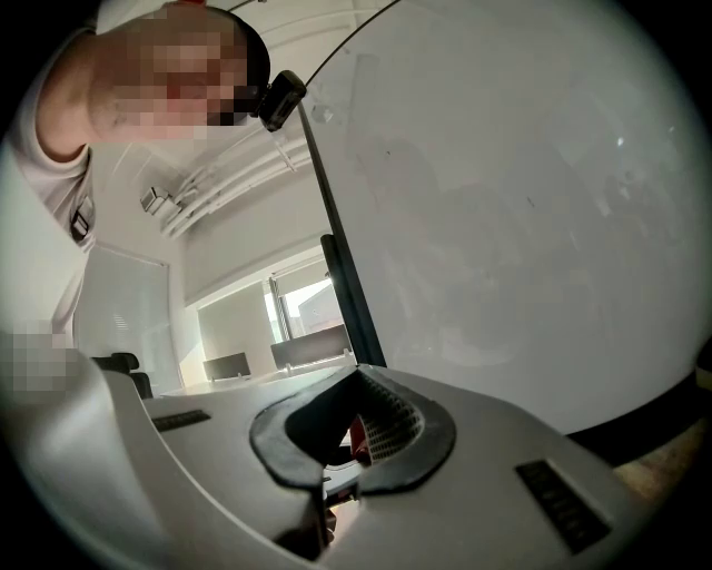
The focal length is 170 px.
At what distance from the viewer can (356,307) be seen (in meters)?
0.222

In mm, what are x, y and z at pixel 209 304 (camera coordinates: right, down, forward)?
(-2012, 283, 1855)

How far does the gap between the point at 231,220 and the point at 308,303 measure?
1.527 m

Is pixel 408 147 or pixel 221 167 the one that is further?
pixel 221 167

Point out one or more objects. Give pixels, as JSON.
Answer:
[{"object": "board", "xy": [523, 200]}]

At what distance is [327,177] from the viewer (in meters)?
0.258

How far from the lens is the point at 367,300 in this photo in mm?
218

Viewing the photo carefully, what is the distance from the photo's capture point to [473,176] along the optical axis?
0.390 feet

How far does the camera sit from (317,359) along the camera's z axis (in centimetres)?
135.6

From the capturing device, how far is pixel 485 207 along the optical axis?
11.7 centimetres

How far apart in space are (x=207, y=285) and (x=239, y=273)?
615 millimetres

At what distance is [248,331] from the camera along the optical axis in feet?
5.651

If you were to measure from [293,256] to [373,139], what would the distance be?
1609mm

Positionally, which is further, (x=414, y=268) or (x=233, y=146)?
(x=233, y=146)

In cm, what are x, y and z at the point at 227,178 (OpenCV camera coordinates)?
(-146.0, -118.6, 143.1)

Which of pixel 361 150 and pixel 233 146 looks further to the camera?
pixel 233 146

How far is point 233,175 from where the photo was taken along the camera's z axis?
4.678ft

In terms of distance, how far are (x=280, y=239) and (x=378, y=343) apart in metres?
1.795
